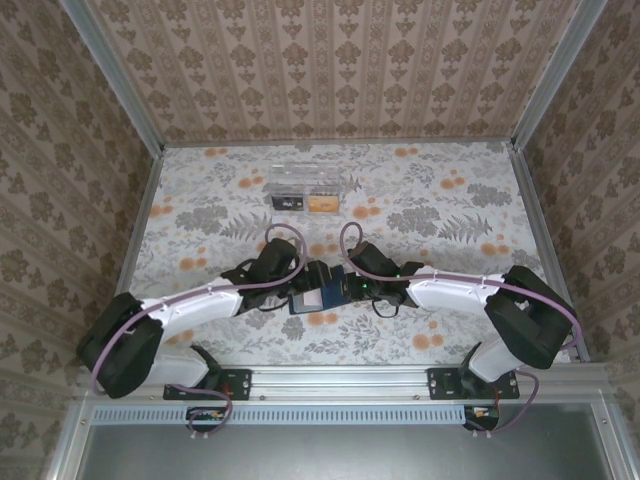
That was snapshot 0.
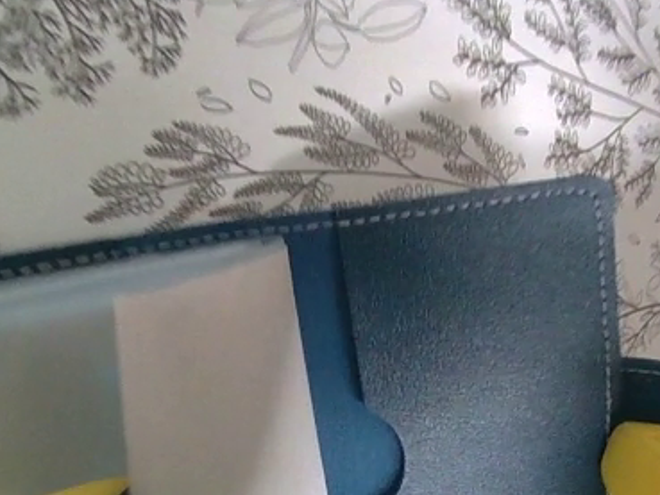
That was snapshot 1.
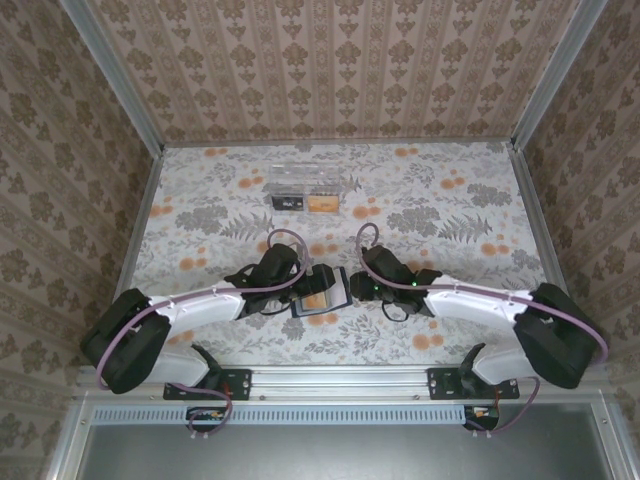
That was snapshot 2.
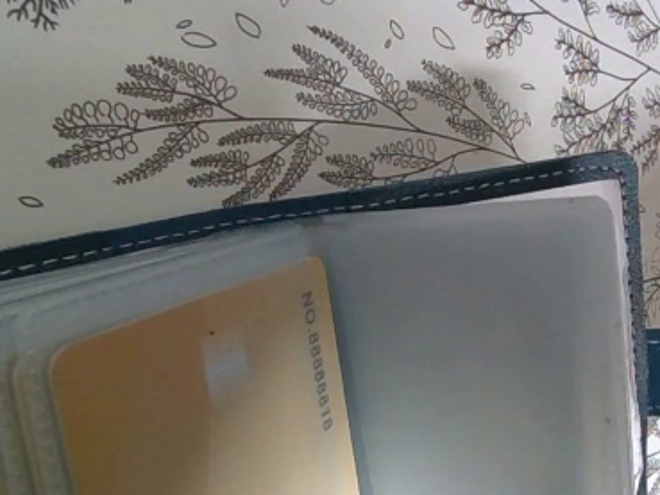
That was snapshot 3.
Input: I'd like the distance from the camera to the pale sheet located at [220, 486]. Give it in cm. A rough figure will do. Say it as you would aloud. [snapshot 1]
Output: Twelve centimetres
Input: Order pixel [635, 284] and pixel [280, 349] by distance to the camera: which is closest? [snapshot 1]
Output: Pixel [280, 349]
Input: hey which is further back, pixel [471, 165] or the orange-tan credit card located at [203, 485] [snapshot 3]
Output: Pixel [471, 165]
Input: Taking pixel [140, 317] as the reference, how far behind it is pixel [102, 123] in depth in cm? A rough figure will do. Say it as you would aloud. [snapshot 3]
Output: Three centimetres
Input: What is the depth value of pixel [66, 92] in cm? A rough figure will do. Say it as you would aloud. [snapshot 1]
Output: Thirteen centimetres
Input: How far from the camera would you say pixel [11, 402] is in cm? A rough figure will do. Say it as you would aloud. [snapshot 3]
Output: Eight centimetres
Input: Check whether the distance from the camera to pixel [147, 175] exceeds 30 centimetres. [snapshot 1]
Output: No
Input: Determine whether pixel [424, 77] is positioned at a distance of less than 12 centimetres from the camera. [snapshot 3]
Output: No
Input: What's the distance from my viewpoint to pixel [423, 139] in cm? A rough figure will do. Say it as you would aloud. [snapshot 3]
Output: Fifteen centimetres
